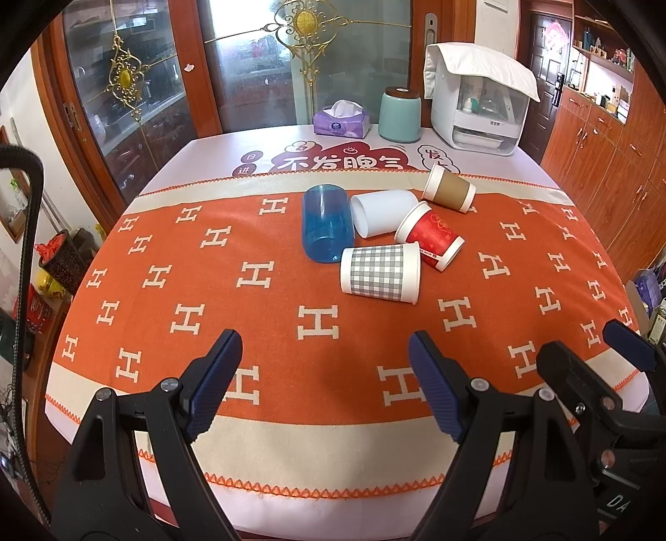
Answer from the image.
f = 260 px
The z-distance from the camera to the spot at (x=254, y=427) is 21.9 centimetres.
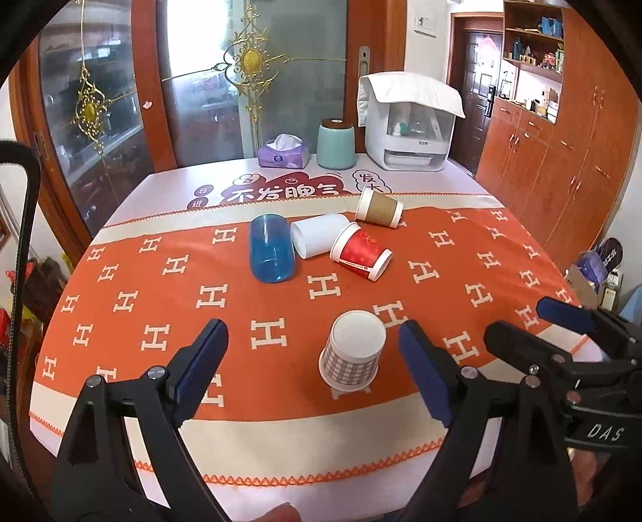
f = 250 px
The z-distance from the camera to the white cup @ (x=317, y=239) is 39.7 centimetres.
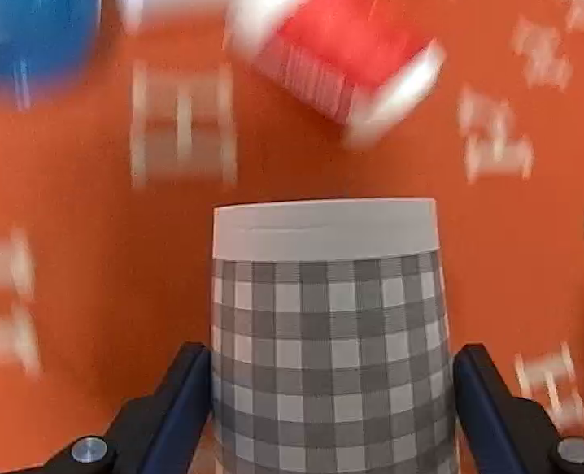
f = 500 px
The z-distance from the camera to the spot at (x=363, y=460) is 9.2 centimetres.
